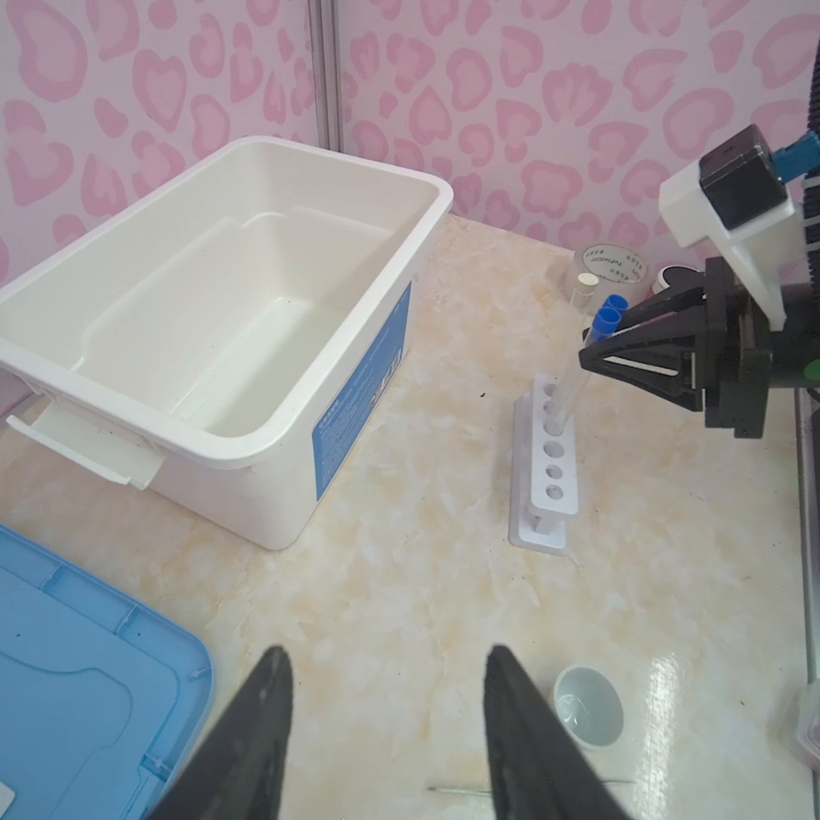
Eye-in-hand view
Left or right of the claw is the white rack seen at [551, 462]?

Right

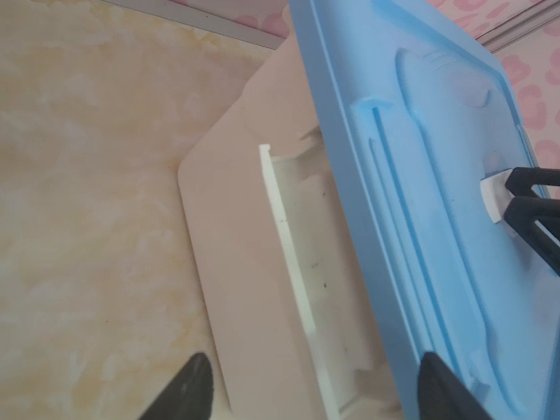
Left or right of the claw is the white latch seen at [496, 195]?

Right

